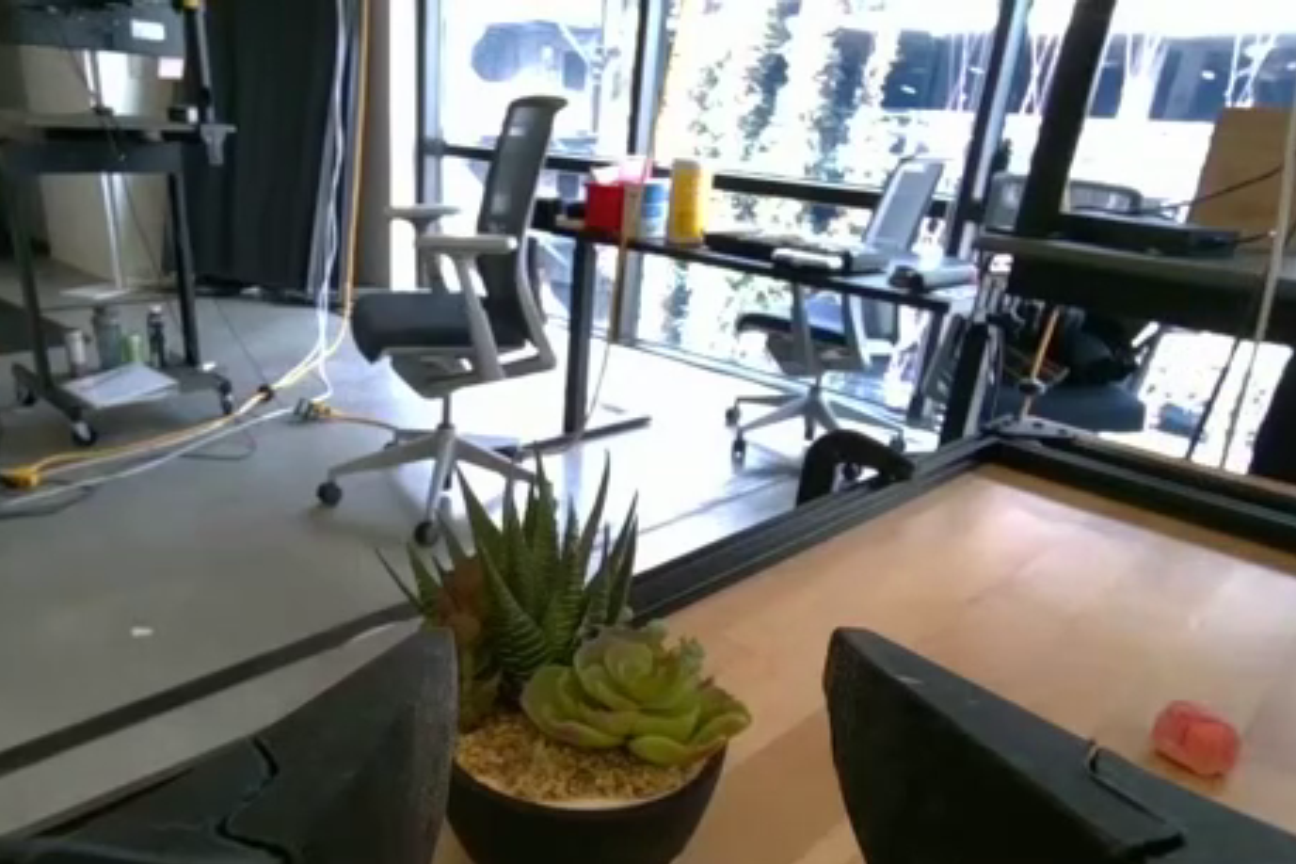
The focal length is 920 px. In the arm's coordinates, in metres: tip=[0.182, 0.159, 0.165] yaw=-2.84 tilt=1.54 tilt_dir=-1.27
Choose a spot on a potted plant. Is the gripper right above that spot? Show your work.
Potted plant: pixel (571, 710)
Spot straight below the gripper: below the picture
Offset right in the picture ≈ 0.000 m
Offset up in the picture ≈ 0.162 m
Picture right, in the arm's axes = (cos(yaw), sin(yaw)) = (cos(-2.84), sin(-2.84)) = (-0.955, -0.297)
Picture up, in the arm's axes = (-sin(yaw), cos(yaw)) = (0.297, -0.955)
Move = offset right × picture right + offset up × picture up = 0.000 × (-0.955, -0.297) + 0.162 × (0.297, -0.955) = (0.048, -0.155) m
Goal = tip + move = (0.182, 0.159) + (0.048, -0.155) = (0.230, 0.004) m
Distance to move = √(0.048² + (-0.155)²) = 0.162 m
Lined up (within 0.02 m)? 0.162 ≥ 0.02, so no
